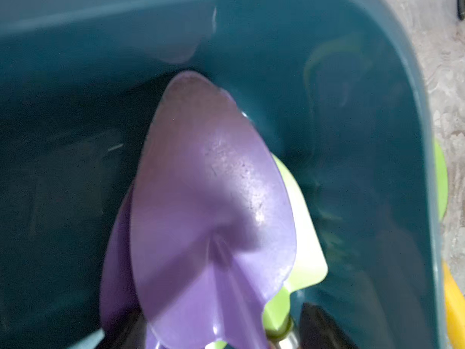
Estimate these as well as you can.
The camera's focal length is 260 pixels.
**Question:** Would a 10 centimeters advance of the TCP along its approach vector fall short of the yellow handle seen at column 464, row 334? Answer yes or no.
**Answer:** no

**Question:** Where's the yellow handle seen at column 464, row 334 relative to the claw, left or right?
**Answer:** right

